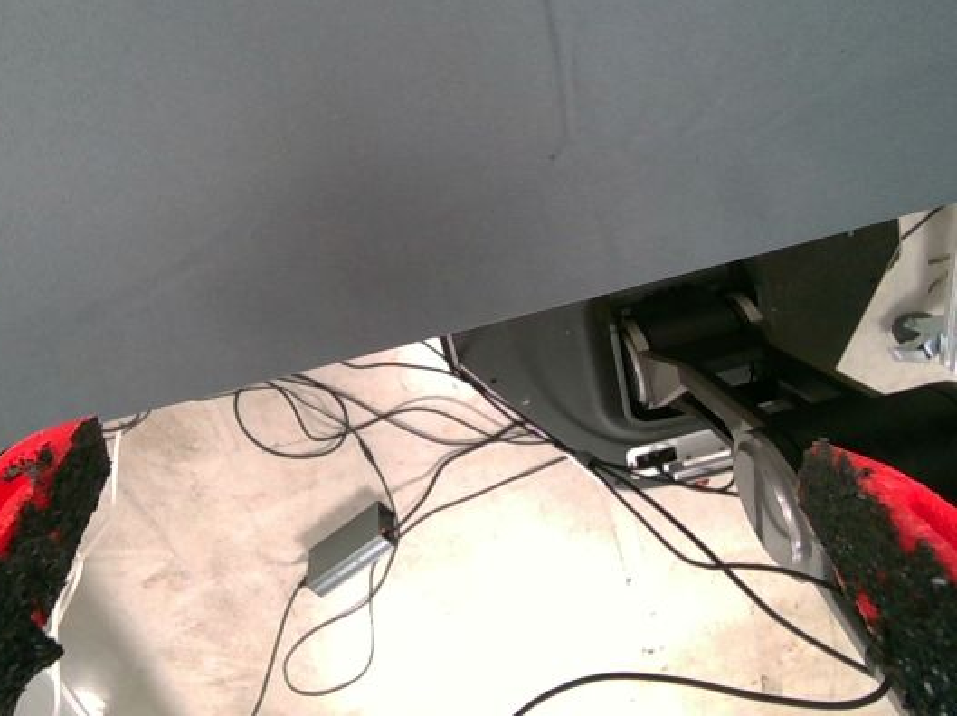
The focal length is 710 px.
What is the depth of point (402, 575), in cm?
174.0
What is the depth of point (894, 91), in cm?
28.2
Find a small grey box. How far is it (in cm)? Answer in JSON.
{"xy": [355, 545], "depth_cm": 161.5}
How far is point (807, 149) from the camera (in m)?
0.291
